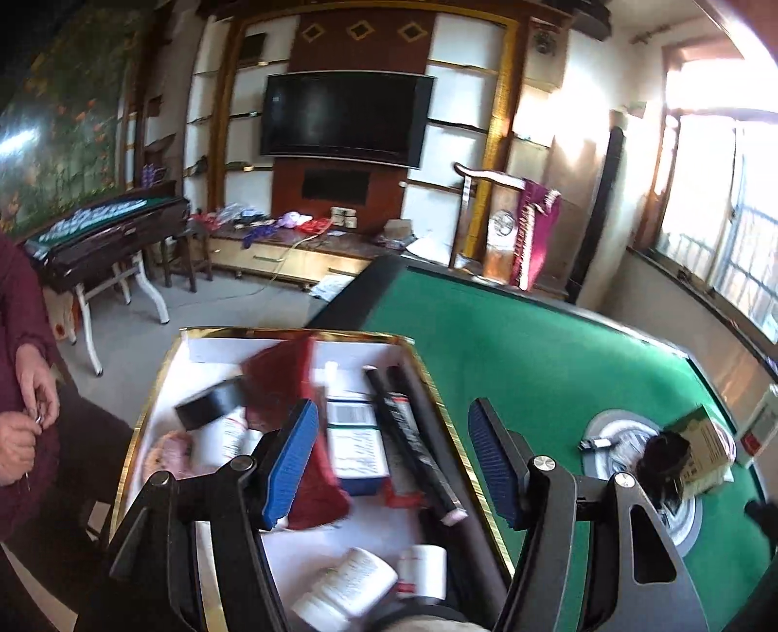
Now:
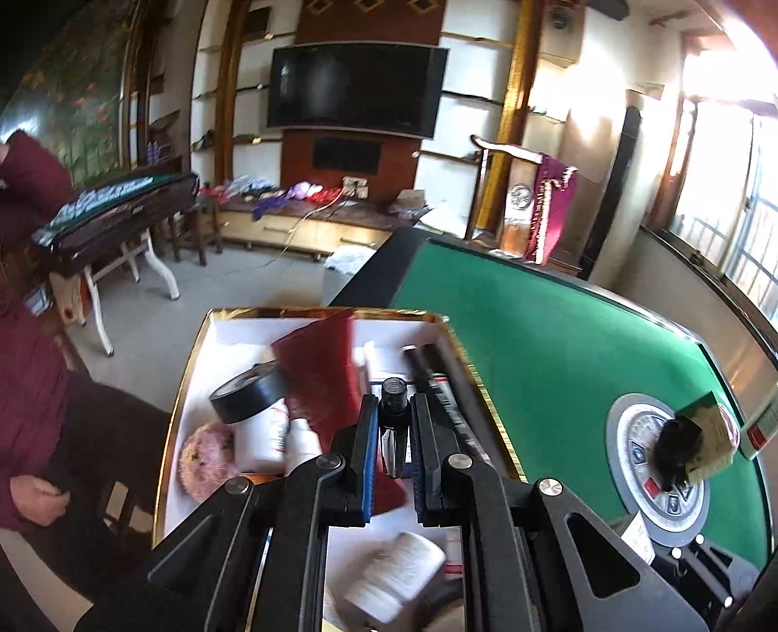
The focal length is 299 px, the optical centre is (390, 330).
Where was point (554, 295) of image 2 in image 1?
[532, 318]
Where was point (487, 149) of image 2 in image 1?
[470, 176]
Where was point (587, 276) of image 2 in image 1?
[574, 300]
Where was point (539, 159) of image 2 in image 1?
[521, 185]
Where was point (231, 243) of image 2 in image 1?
[221, 271]
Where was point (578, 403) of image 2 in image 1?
[554, 422]
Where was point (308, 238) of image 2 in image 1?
[296, 268]
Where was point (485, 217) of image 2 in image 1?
[471, 246]
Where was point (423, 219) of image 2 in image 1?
[410, 248]
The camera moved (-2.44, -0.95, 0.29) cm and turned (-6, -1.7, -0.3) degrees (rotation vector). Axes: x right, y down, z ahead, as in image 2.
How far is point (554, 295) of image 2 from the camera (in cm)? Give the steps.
Same point in image 1: (532, 318)
Lens distortion: too large to triangulate
Depth by eye ≈ 47.3 cm
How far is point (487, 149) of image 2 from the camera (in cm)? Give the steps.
Same point in image 1: (470, 176)
Lens distortion: too large to triangulate
Depth by eye ≈ 82.3 cm
